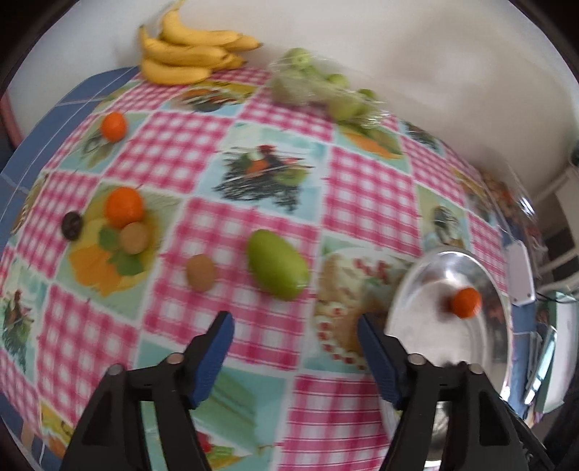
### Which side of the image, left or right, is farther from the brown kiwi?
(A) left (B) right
B

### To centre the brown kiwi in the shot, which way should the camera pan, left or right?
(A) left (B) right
A

